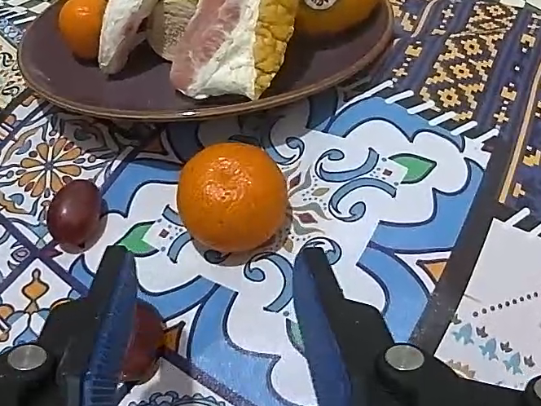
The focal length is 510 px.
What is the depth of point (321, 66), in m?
0.217
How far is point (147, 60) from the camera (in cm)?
24.7
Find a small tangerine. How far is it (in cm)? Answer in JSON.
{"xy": [83, 23], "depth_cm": 23.7}
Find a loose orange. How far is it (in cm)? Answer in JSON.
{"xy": [231, 198], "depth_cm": 15.4}
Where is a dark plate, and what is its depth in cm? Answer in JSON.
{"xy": [136, 90], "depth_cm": 22.7}
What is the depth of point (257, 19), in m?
0.191
